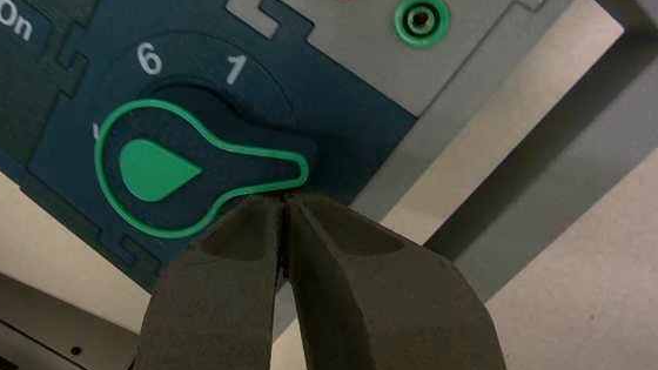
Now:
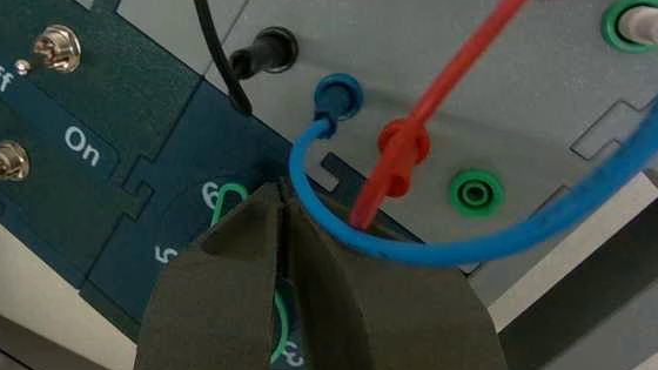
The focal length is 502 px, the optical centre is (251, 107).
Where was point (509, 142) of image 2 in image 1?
out of view
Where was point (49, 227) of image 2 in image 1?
out of view
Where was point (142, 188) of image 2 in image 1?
[77, 59]
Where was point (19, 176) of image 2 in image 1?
out of view
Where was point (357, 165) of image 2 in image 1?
[297, 3]
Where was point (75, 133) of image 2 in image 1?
[6, 5]
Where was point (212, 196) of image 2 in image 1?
[148, 59]
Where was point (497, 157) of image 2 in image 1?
out of view
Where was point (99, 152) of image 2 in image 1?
[31, 23]
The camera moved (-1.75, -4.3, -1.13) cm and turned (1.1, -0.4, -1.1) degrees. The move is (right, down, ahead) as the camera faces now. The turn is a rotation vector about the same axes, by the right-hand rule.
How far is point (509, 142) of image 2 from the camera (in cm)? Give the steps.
Same point in image 1: out of view, so can't triangulate
Depth by eye ≈ 13.3 cm
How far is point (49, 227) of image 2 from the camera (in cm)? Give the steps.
Same point in image 1: out of view, so can't triangulate
Depth by eye ≈ 19.8 cm
